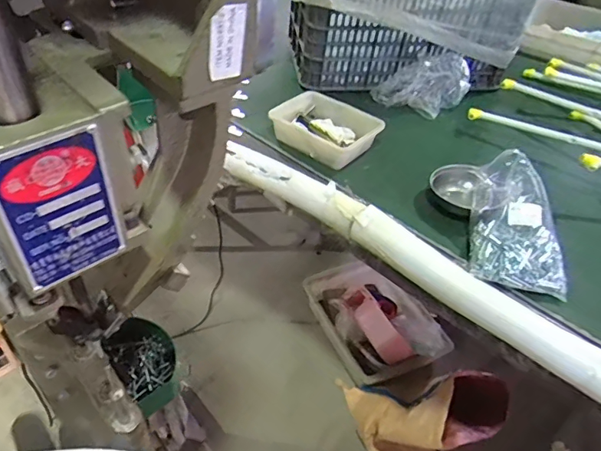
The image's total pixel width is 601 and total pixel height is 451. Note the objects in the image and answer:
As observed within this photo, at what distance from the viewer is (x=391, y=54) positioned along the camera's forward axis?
143.4 cm

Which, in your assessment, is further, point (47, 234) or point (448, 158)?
point (448, 158)

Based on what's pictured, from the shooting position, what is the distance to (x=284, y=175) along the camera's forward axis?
1090 mm

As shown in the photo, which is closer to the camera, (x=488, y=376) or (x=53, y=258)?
(x=53, y=258)

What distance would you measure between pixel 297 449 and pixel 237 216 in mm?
1128

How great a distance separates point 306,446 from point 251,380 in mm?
286

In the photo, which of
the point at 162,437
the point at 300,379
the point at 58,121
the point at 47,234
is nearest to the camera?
the point at 58,121

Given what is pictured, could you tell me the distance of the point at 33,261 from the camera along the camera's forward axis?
29.0 cm

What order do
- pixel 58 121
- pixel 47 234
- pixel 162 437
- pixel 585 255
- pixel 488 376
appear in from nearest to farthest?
pixel 58 121 < pixel 47 234 < pixel 585 255 < pixel 162 437 < pixel 488 376

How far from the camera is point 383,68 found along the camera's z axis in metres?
1.471

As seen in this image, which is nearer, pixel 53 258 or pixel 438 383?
pixel 53 258

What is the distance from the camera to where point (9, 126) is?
0.827ft

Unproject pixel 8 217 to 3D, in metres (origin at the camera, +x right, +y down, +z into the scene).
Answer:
(-0.174, -0.005, 0.260)

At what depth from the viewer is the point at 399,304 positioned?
1.909 m

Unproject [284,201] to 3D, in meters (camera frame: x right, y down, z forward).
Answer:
(-0.042, -0.057, 1.106)

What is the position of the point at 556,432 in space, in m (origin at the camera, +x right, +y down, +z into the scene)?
(0.811, 0.663, 1.639)

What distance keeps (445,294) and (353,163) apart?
0.397 meters

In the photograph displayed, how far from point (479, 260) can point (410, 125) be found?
0.604 meters

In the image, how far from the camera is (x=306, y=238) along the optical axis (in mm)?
2219

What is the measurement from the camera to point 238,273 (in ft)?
6.542

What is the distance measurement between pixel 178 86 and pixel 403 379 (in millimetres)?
1578

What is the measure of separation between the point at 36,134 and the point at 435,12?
4.372 ft

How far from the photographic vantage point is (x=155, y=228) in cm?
38.2
